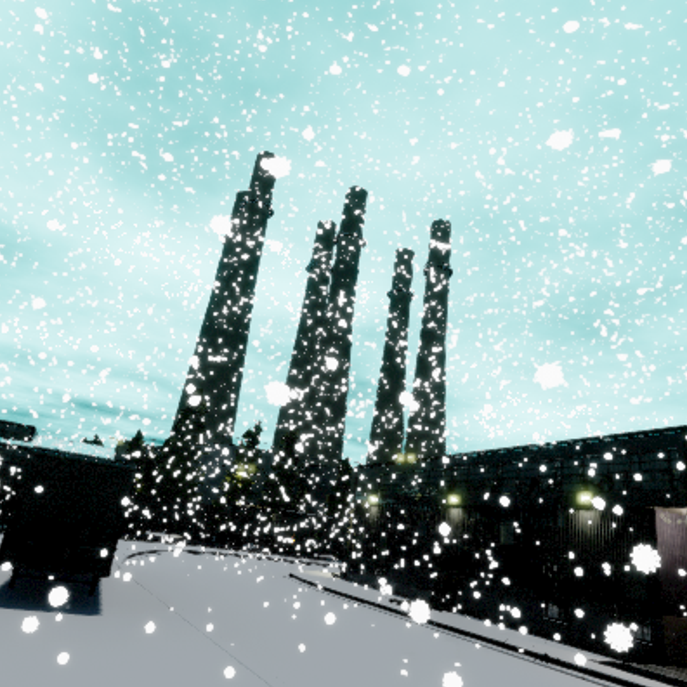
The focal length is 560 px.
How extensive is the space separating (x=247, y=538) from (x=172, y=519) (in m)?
10.1

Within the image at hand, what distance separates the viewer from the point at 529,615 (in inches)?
961

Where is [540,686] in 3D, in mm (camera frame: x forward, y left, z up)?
(15153, -5175, -9014)

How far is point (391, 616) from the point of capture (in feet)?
83.4

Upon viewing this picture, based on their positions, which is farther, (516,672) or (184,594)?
(184,594)

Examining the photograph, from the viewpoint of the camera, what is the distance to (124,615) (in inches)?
578

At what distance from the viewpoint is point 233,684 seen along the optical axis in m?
9.85

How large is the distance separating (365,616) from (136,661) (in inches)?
613

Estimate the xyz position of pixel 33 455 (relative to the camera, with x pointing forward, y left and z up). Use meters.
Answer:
(14.30, 8.00, -2.89)

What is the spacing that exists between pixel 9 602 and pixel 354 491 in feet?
97.9

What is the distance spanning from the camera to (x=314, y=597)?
28.6 metres

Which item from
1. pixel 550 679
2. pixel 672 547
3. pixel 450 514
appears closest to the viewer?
pixel 550 679

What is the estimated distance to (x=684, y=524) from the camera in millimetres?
20825

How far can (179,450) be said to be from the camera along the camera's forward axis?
2979 inches

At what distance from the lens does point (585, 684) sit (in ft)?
53.7

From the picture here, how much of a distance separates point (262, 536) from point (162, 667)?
201 ft

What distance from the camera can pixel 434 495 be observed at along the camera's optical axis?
32.9m

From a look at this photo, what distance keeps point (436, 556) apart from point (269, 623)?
15.0 meters

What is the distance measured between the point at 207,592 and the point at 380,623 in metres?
7.51

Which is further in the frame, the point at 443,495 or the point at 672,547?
the point at 443,495

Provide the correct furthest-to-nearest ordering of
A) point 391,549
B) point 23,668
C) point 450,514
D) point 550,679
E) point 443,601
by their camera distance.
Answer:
1. point 391,549
2. point 450,514
3. point 443,601
4. point 550,679
5. point 23,668

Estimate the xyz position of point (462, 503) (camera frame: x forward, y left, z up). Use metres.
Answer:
(30.35, -6.36, -8.60)

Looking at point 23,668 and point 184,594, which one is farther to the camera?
point 184,594
